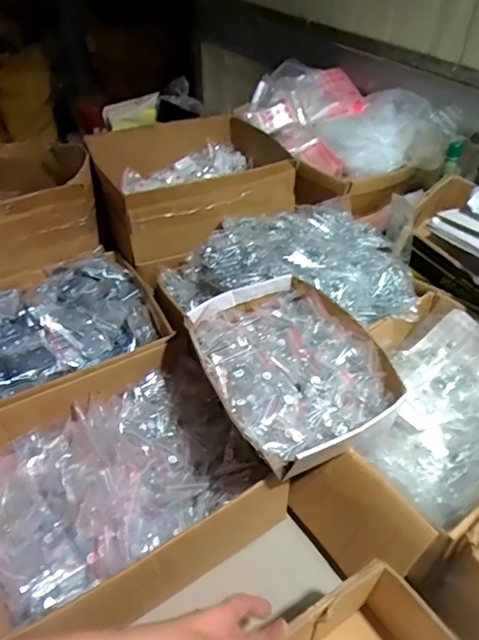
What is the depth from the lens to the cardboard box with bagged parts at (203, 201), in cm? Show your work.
Opposite edges: (105, 204), (291, 157)
True span across the view ≈ 33.2 cm
Span in pixels = √((291 - 105)² + (204 - 157)²) = 192 px
Focal length ≈ 490 px
Depth = focal length · true span / span in pixels = 490 · 33.2 / 192 = 84.7 cm
